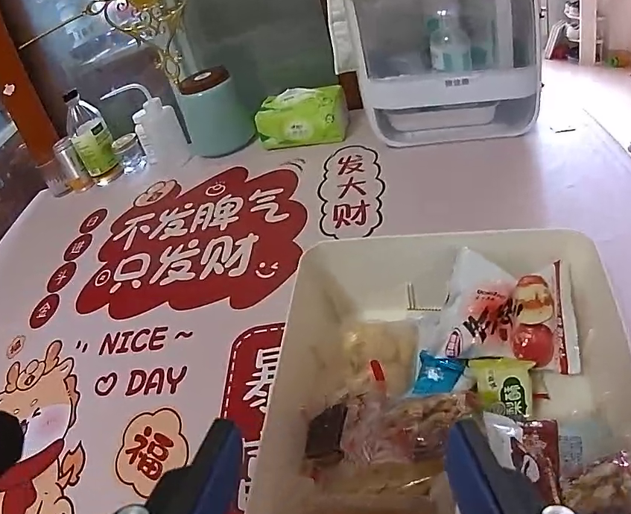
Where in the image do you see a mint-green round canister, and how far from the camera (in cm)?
(215, 112), 69.1 cm

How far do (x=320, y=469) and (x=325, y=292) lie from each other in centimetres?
15.9

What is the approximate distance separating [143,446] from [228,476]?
12.59 inches

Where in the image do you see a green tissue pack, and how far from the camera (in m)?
[302,118], 0.661 m

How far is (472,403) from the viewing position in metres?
0.261

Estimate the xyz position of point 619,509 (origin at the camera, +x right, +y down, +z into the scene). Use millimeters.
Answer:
(164, 132, 177)

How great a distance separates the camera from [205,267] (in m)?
0.531

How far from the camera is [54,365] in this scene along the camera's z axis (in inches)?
18.57

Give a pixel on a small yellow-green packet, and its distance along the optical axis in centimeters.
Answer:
(506, 385), 29.2 centimeters

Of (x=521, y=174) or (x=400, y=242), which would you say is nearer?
(x=400, y=242)

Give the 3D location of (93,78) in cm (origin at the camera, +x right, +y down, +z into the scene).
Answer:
(-42.9, -35.3, 76.0)

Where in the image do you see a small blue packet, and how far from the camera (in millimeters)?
(436, 374), 310 millimeters

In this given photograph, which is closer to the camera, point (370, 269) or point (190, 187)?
point (370, 269)

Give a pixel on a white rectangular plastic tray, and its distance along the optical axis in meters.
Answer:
(615, 316), 0.259 meters

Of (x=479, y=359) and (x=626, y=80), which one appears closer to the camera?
(x=479, y=359)

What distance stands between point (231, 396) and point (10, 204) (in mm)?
1727

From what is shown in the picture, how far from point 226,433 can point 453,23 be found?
56.2 cm

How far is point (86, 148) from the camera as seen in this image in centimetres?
74.6

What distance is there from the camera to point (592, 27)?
2352 mm

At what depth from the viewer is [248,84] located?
784 millimetres

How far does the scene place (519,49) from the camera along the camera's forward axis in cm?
50.7

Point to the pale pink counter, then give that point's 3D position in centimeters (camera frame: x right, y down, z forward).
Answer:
(601, 183), at (35.4, -10.2, 48.4)

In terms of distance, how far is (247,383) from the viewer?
1.289ft
